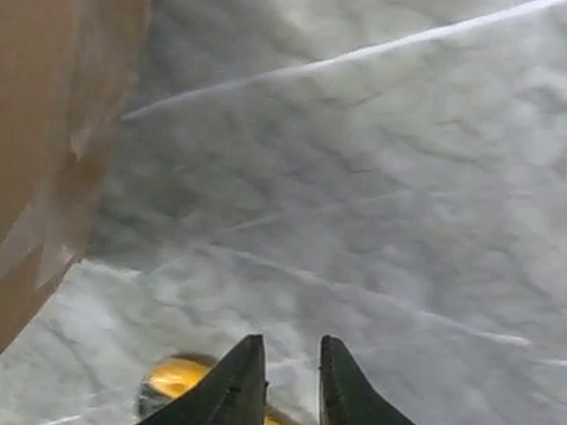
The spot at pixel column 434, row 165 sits 154 millimeters from the camera.
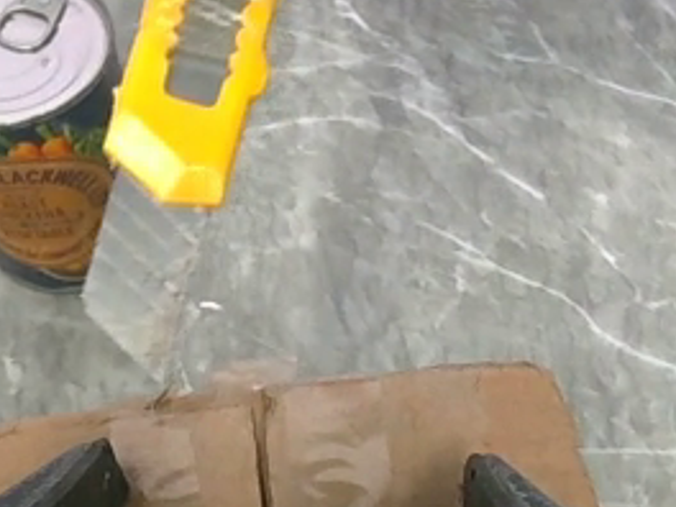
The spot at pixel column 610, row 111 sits 485 millimeters from the camera.
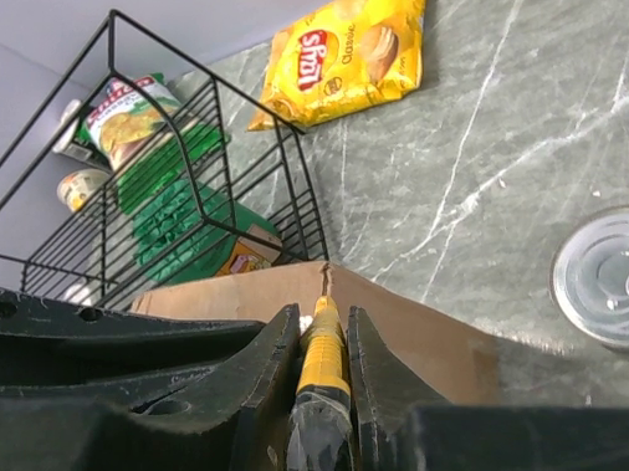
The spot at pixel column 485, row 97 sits 451 millimeters from the camera.
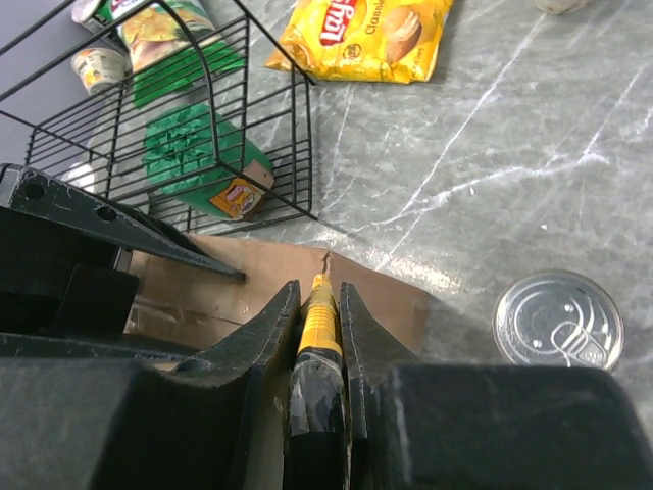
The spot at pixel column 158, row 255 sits 223 millimeters from the camera.
